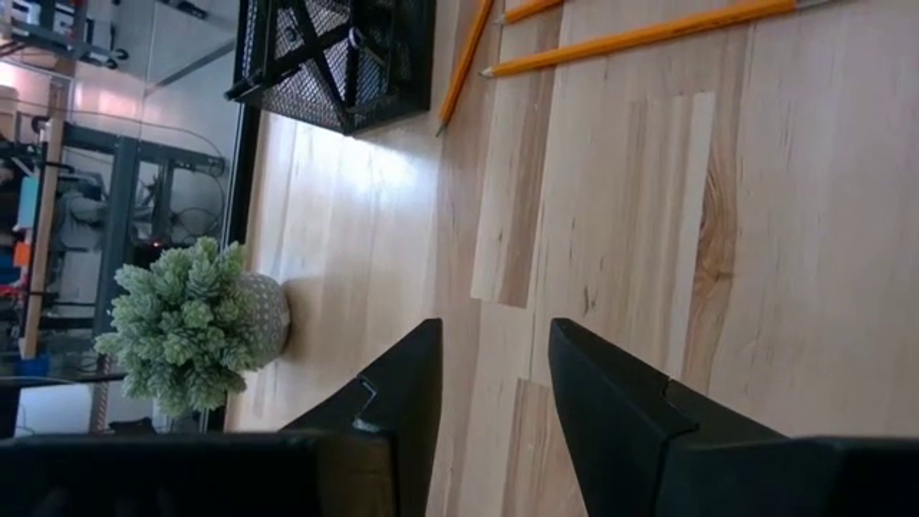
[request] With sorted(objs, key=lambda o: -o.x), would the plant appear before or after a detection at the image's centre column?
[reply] After.
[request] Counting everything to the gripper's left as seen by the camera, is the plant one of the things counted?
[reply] Yes.
